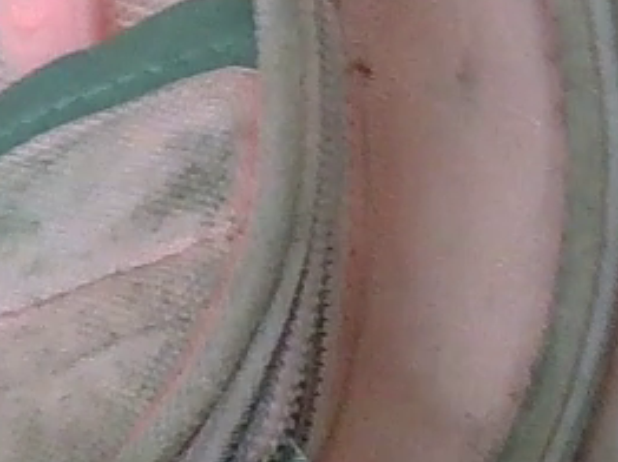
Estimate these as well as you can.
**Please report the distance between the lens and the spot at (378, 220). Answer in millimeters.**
104 millimeters, roughly.

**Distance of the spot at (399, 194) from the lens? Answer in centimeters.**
Looks like 10.6 centimeters.

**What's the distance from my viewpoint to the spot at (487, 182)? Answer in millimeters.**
Roughly 106 millimeters from the viewpoint.

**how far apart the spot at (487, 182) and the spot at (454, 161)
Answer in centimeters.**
Somewhere around 0.4 centimeters.

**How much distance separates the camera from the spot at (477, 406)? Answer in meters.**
It's roughly 0.099 meters from the lens.

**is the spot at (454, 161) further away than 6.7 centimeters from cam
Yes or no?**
yes

